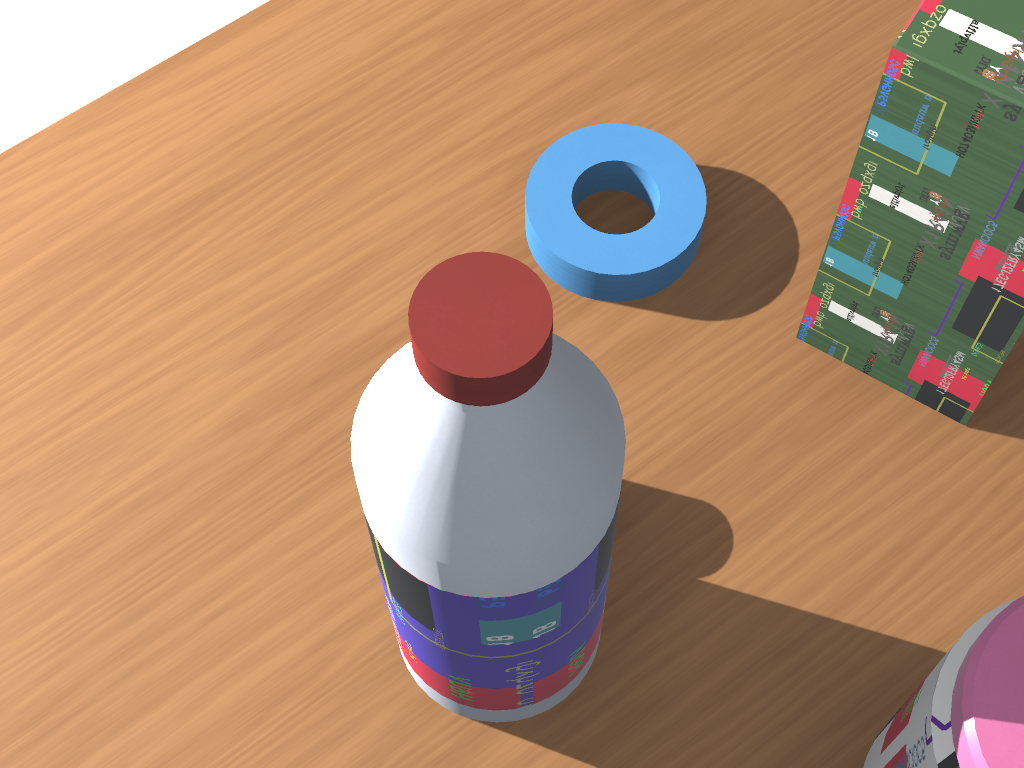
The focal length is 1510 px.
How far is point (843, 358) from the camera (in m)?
0.533
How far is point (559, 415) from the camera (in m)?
0.337
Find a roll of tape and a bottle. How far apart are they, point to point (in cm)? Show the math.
Roll of tape: pixel (621, 169), depth ≈ 55.8 cm
Bottle: pixel (491, 491), depth ≈ 33.8 cm
Gap across the image ≈ 11.3 cm
Depth gap = 55.8 - 33.8 = 22.0 cm
Distance = √(gap across the image² + depth gap²) = √(11.3² + 22.0²) = 24.7 cm
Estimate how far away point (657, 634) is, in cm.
49.2
